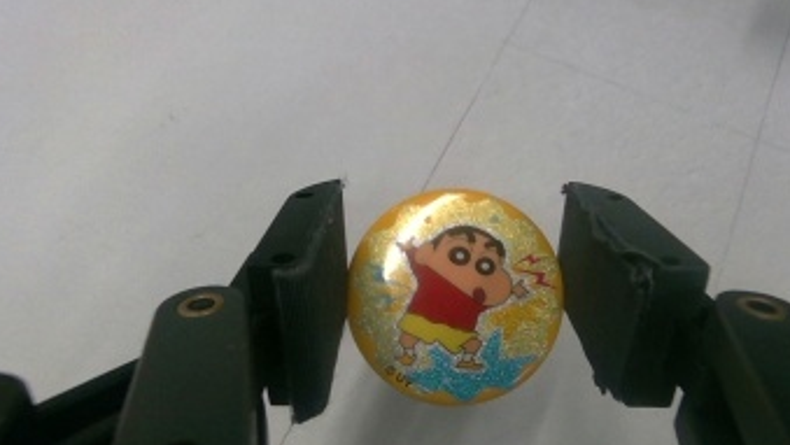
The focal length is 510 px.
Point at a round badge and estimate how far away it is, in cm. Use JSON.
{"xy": [455, 301], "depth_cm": 9.0}
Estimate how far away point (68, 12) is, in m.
0.184
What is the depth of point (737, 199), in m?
0.162
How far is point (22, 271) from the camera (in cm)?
14.7
